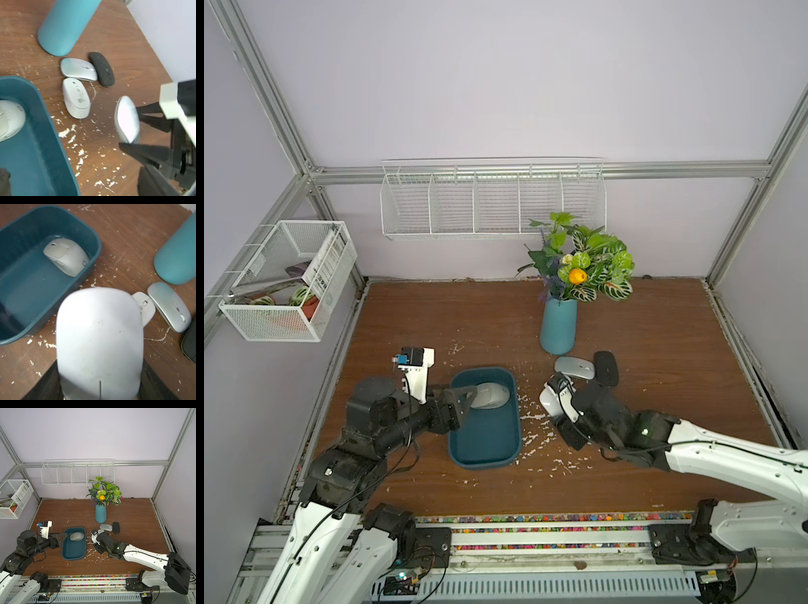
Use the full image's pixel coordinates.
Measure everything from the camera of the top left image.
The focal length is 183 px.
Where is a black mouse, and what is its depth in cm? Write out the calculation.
Position in the image: (102, 69)
Edges: (94, 51), (110, 86)
Span in the image = √((110 - 94)² + (86 - 51)²) = 38 px
Actual span ≈ 10.6 cm
Distance from the camera = focal length × actual span / span in the image = 183 × 10.6 / 38 = 51.0 cm
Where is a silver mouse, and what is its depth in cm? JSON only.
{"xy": [79, 70], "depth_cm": 47.1}
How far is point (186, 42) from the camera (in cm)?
72.2
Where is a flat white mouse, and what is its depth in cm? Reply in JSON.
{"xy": [76, 98], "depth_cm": 40.9}
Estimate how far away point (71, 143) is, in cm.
37.9
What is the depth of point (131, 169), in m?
0.42
